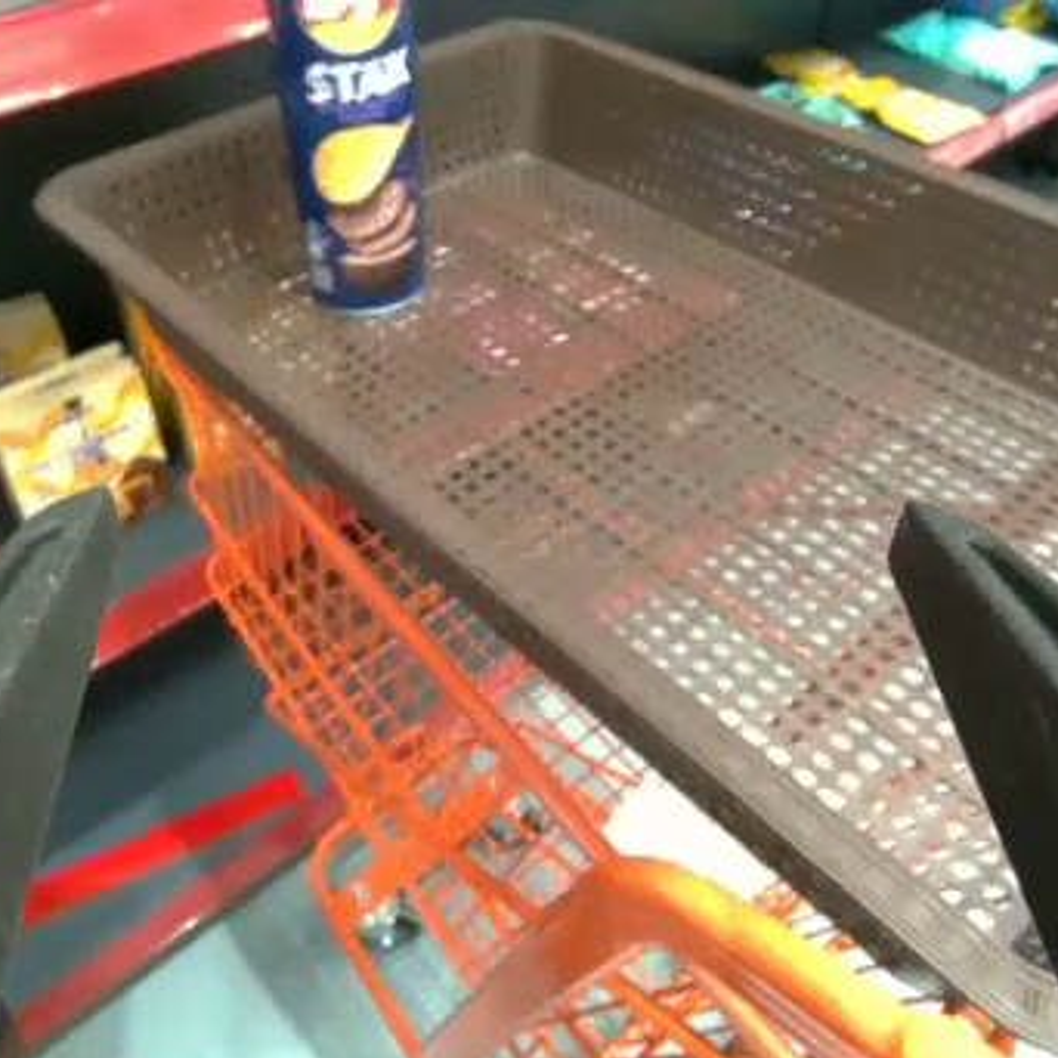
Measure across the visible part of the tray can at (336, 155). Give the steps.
Actual size ≈ 6.3 cm
Opposite edges: (289, 158), (419, 152)
Apparent size = sqrt((419 - 289)^2 + (158 - 152)^2) = 130 px
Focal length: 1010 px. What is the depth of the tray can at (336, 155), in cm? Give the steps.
Depth = focal length * actual size / apparent size = 1010 * 6.3 / 130 = 48.9 cm
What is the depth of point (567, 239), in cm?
57.6
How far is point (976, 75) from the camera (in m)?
1.424
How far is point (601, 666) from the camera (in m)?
0.292
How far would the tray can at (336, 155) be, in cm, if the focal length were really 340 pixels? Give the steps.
Depth = focal length * actual size / apparent size = 340 * 6.3 / 130 = 16.5 cm
